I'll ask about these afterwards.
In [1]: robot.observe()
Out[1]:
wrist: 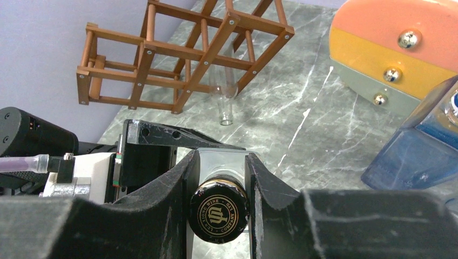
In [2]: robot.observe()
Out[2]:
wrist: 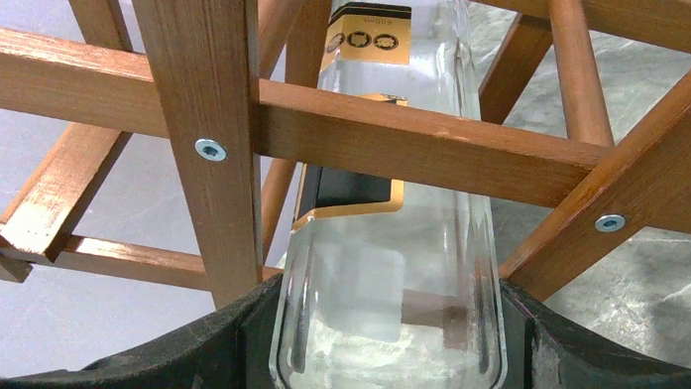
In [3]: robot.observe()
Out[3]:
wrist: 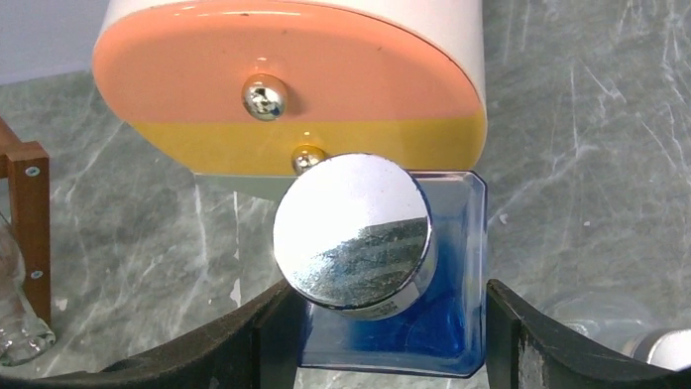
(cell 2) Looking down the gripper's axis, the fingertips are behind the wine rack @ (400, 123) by 1.1cm.
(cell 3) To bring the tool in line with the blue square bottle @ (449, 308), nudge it right.
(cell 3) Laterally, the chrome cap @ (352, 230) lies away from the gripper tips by 0.8cm to the left.
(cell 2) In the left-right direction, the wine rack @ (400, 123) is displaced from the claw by 0.3cm to the right.
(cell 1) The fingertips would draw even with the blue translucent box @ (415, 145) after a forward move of 3.9cm.
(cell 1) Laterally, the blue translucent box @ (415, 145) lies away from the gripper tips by 16.7cm to the right.
